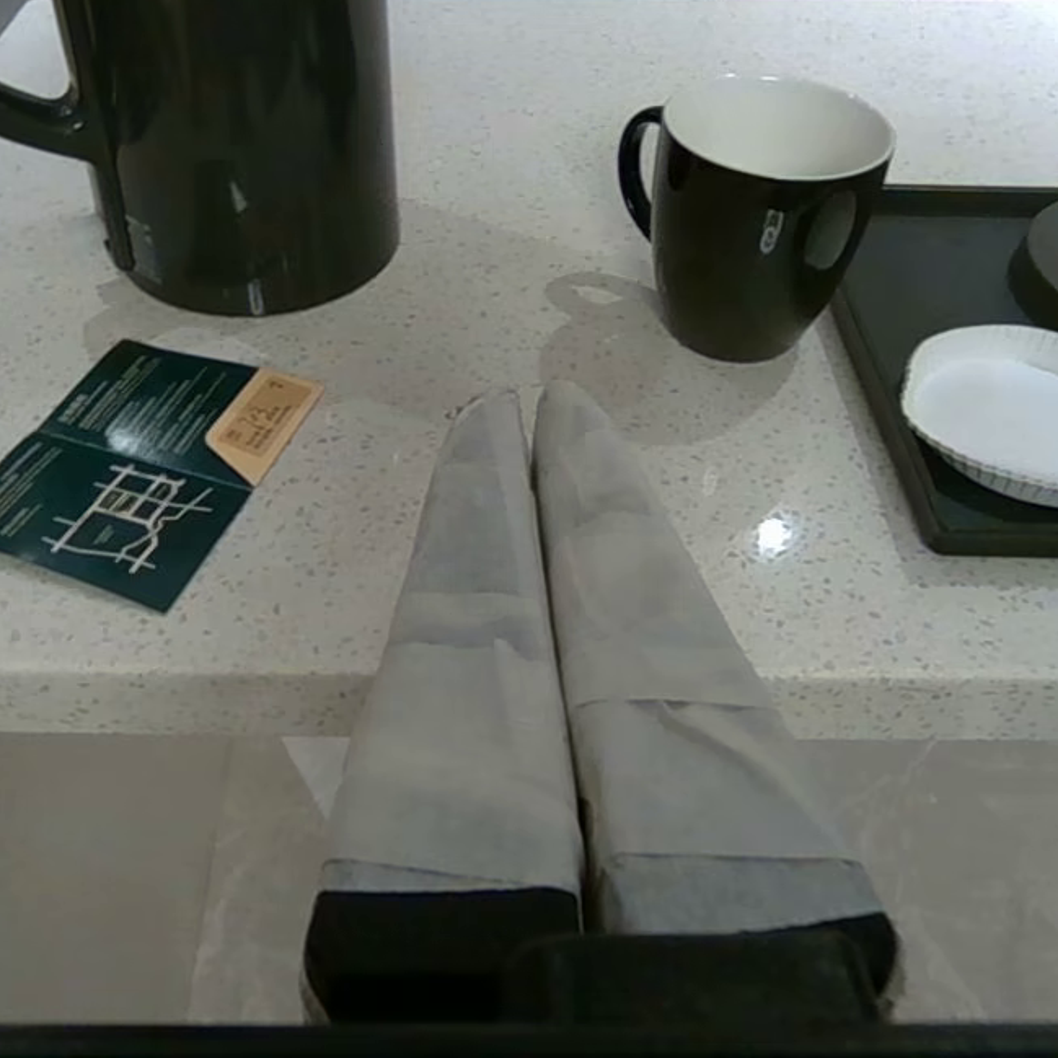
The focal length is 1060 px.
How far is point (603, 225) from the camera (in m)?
0.545
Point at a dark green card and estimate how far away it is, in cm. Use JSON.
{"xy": [113, 498], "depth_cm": 40.0}
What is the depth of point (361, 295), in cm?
50.3
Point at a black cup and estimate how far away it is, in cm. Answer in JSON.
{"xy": [736, 204], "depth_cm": 40.1}
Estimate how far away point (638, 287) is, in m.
0.507
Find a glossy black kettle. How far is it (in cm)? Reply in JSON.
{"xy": [222, 110], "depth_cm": 42.7}
